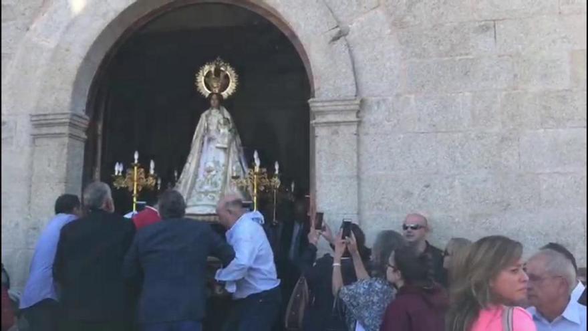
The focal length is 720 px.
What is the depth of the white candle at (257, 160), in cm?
683.2
